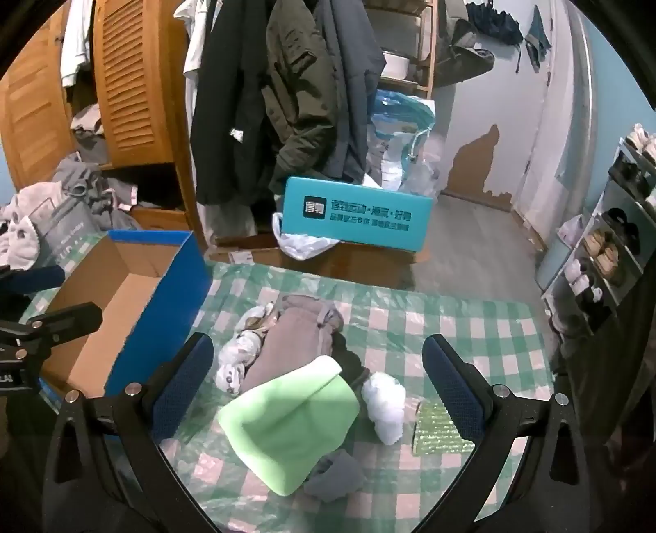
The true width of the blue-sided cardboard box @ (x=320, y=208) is thirteen centimetres.
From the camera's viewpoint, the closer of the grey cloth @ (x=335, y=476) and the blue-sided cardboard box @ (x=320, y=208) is the grey cloth.
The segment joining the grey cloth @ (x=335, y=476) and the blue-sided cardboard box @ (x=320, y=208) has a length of fifty-one centimetres.
